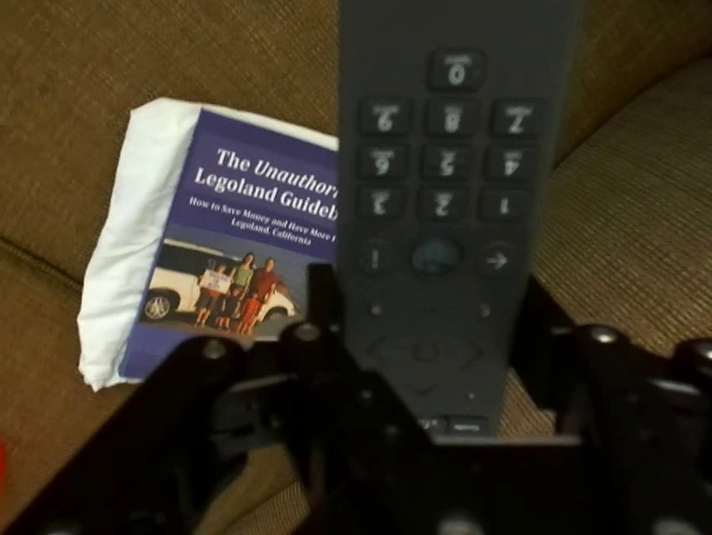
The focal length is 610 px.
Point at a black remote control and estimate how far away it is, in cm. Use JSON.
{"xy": [458, 7], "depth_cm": 11.8}
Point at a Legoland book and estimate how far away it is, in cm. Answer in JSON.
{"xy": [249, 230], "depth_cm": 45.9}
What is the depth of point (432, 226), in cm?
13.8
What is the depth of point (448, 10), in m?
0.12
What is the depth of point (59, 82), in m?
0.41
